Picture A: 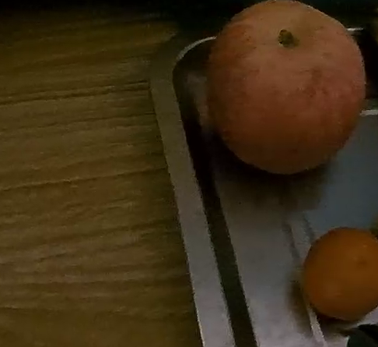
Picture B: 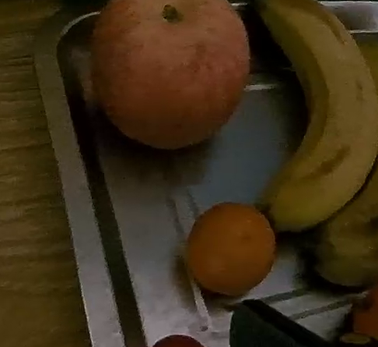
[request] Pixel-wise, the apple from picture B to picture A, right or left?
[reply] Right
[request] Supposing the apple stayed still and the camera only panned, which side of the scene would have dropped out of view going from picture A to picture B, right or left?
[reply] Left
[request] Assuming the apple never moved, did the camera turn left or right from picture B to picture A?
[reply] Left
